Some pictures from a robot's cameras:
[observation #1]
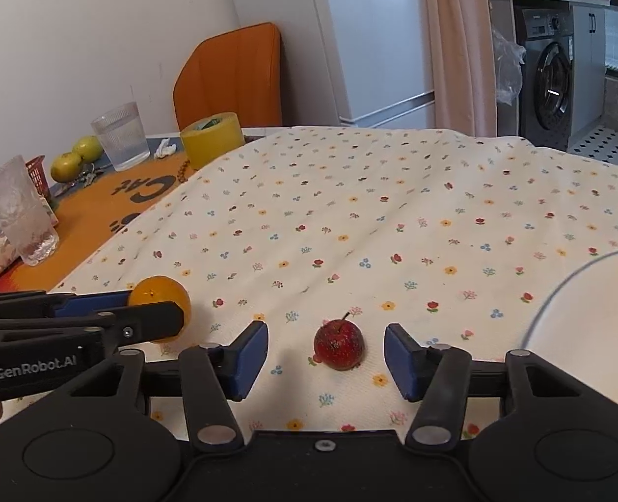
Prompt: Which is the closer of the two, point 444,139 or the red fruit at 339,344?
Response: The red fruit at 339,344

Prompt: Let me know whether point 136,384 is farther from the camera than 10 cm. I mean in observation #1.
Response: Nope

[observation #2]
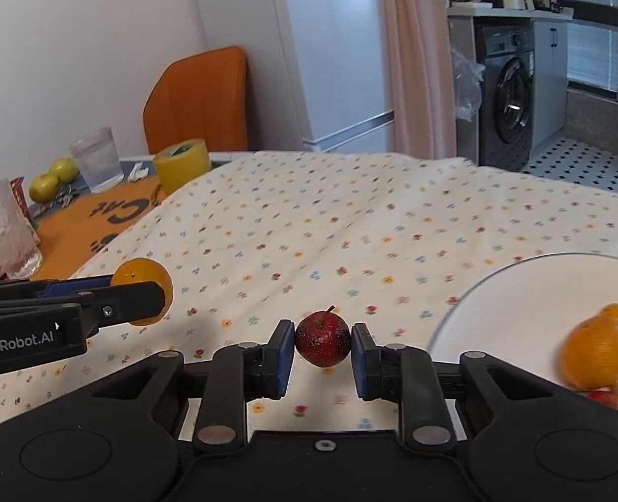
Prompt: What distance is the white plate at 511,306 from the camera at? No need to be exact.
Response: 19 cm

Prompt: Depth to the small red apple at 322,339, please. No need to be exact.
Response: 13 cm

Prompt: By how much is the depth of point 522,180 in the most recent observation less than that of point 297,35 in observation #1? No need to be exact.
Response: 52 cm

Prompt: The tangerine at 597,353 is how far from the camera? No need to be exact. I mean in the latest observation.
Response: 14 cm

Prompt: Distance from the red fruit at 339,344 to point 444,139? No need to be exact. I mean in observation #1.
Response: 27 cm

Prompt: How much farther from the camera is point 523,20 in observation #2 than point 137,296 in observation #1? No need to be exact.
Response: 111 cm

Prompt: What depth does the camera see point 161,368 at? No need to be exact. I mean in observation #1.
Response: 9 cm

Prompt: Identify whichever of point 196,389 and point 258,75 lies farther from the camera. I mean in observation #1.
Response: Point 258,75

